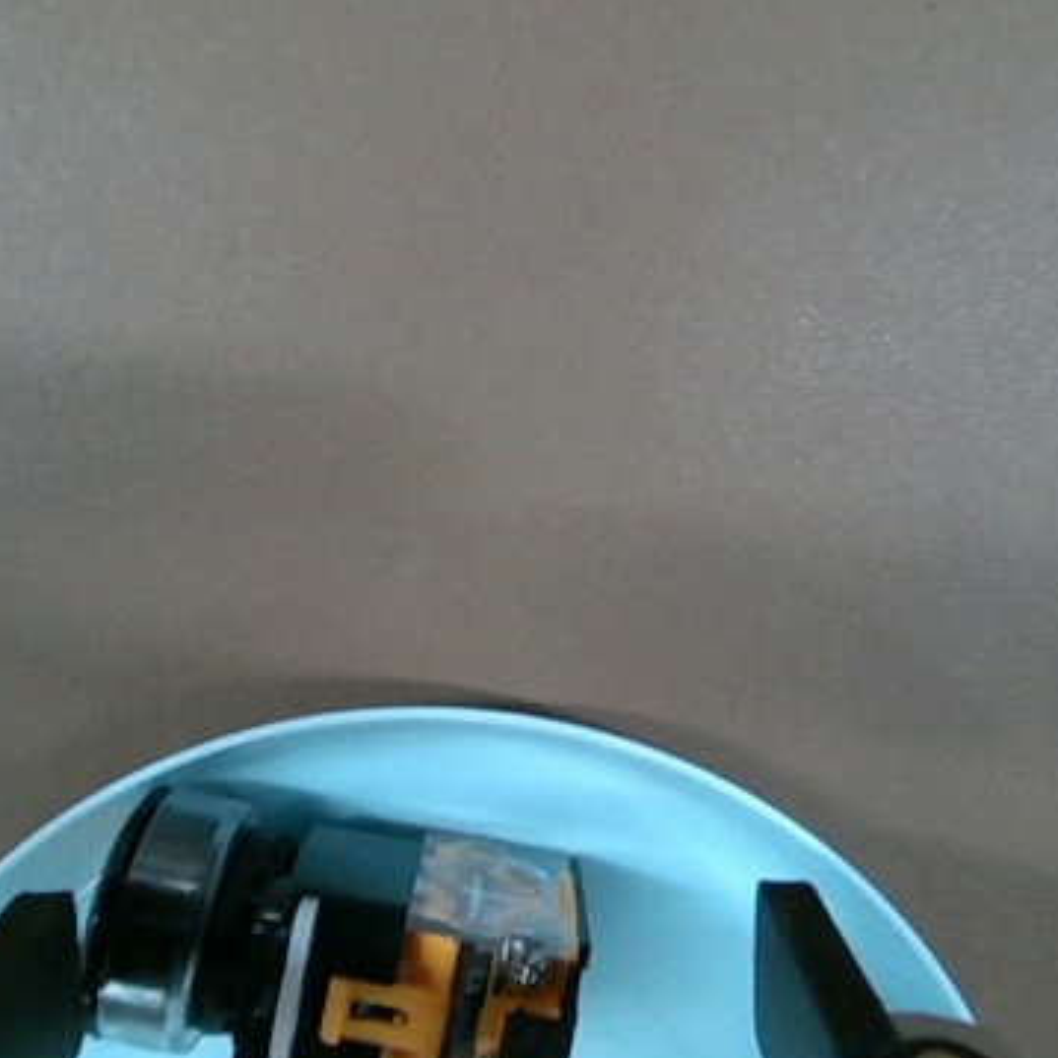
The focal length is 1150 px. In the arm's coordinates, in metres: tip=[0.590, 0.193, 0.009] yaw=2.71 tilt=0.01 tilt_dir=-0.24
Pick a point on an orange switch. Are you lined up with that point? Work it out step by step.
Orange switch: at (409, 1003)
Going straight down, the gripper lands at: (425, 910)
Offset right in the picture ~ -0.002 m
Offset up in the picture ~ -0.006 m
Picture right, in the arm's axes = (cos(yaw), sin(yaw)) = (cos(2.71), sin(2.71)) = (-0.908, 0.418)
Picture up, in the arm's axes = (-sin(yaw), cos(yaw)) = (-0.418, -0.908)
Move = offset right * picture right + offset up * picture up = -0.002 * (-0.908, 0.418) + (-0.006) * (-0.418, -0.908) = (0.004, 0.005) m
Target = tip + move = (0.590, 0.193) + (0.004, 0.005) = (0.594, 0.198) m
Distance to move = sqrt(0.004**2 + 0.005**2) = 0.006 m
Lined up (within 0.02 m)? 0.006 < 0.02, so yes
